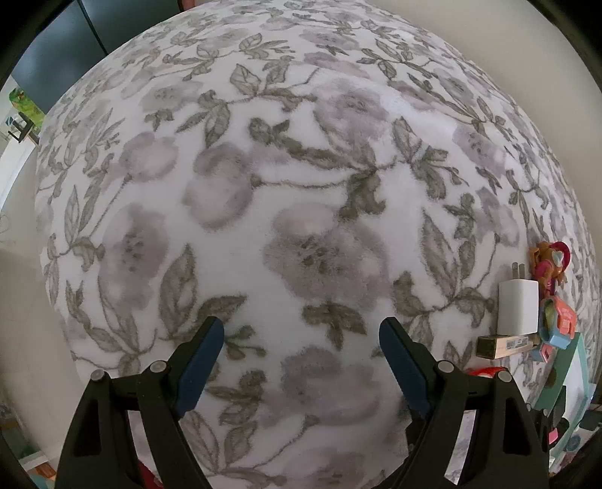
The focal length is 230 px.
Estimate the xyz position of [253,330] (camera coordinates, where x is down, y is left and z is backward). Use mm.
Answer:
(39, 26, -121)

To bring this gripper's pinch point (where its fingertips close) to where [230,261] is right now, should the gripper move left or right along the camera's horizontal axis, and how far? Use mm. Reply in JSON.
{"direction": "left", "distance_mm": 40}

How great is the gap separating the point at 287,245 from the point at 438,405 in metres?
0.11

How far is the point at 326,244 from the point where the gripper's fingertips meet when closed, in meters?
0.05

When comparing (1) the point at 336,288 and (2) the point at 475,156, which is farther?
(2) the point at 475,156

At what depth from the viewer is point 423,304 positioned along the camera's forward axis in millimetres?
128

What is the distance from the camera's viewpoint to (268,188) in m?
0.14

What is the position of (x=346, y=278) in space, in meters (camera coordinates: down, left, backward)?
(0.011, -0.026, -0.129)

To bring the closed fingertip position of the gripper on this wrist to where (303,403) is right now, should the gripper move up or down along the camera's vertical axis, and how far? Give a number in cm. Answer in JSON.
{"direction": "down", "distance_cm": 4.8}

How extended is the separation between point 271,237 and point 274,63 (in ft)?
0.58

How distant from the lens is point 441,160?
0.15m

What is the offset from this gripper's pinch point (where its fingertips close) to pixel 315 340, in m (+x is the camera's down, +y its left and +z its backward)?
(0.010, -0.009, 0.009)

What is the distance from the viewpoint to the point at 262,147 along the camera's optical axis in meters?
0.14

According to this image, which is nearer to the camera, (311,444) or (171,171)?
(311,444)

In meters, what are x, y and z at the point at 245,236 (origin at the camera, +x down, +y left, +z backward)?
(-0.013, 0.032, -0.130)

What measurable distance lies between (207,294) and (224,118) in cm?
12.9

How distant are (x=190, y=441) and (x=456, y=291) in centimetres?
20.5

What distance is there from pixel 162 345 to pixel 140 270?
50mm

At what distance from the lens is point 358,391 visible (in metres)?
0.12

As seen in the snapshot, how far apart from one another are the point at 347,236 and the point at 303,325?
0.184 ft

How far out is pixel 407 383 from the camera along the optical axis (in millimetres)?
77

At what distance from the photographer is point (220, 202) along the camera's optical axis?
0.13 m

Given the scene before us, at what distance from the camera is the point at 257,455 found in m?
0.10

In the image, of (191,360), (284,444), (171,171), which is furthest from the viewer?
(171,171)

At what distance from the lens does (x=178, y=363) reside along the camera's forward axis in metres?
0.07

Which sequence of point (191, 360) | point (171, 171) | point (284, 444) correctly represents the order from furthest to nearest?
point (171, 171) → point (284, 444) → point (191, 360)

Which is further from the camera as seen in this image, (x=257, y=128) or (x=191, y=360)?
(x=257, y=128)
